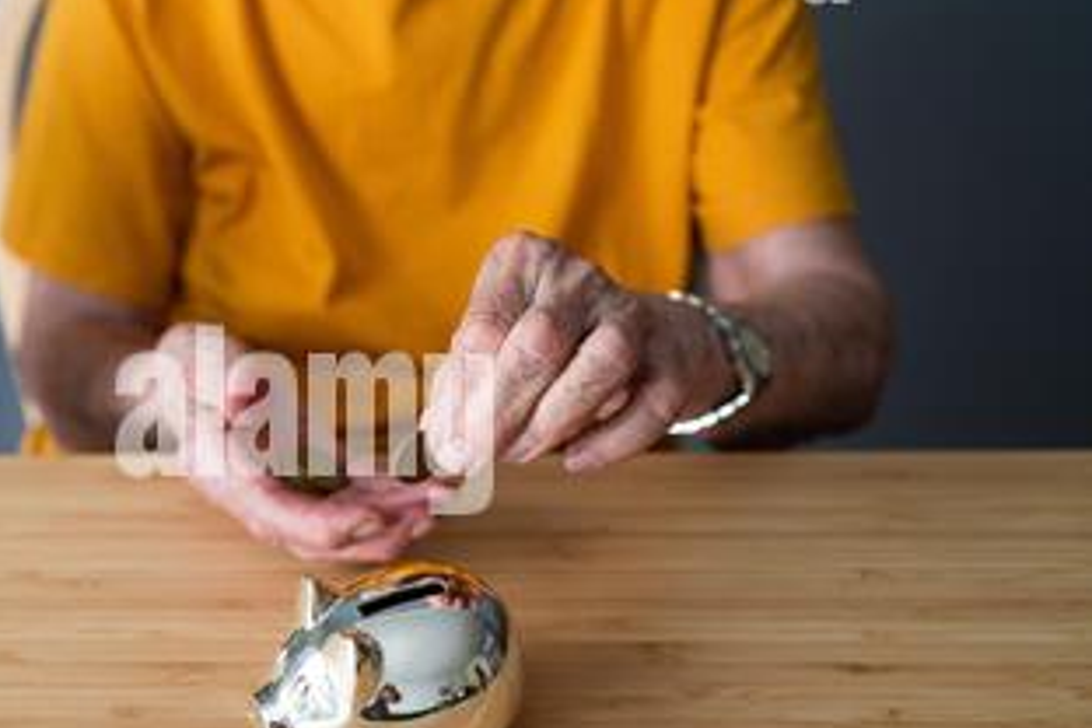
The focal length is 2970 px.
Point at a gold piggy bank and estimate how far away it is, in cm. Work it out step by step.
Pixel: (393, 677)
Edge pixels: (257, 722), (512, 638)
Size in pixels = sqrt((512 - 257)**2 + (722 - 638)**2) = 268 px
Real size ~ 9.5 cm
Distance from the camera = focal length * real size / size in pixels = 2970 * 9.5 / 268 = 105.3 cm
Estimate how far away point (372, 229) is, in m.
1.547
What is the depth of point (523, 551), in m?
1.229
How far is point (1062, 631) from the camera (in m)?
1.168
